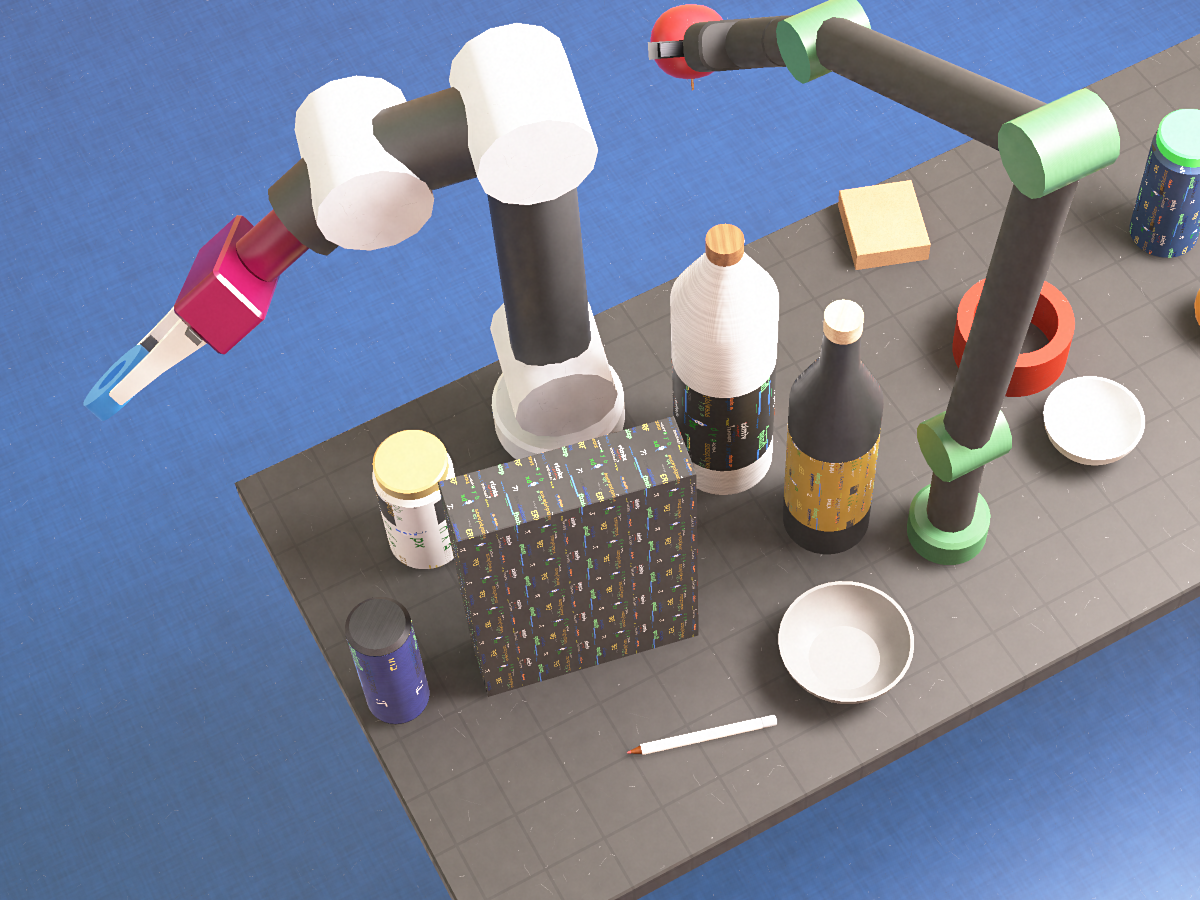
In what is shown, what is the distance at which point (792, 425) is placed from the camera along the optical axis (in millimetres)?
1692

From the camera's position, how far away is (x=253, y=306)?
1605 mm

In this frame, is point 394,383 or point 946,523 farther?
point 394,383

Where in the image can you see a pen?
(705, 735)

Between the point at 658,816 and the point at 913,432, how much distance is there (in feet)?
1.425

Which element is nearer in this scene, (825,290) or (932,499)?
(932,499)

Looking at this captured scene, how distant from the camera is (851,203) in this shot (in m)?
1.998

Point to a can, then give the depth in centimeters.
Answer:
(387, 659), 164.9 centimeters

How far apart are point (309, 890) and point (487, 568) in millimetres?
1091

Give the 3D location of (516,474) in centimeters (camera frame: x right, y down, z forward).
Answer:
(-6.3, 1.8, 156.9)

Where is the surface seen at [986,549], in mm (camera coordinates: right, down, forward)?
(336, 87, 1817)

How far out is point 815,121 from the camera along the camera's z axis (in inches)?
124.58

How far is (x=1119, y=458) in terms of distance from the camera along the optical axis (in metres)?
1.827

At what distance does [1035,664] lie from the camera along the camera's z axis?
1756mm

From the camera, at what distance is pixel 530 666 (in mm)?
1739

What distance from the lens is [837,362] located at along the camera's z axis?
5.298 ft

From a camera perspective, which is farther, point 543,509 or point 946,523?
point 946,523

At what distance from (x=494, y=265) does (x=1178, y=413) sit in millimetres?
1365

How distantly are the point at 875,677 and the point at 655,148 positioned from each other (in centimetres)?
154.8
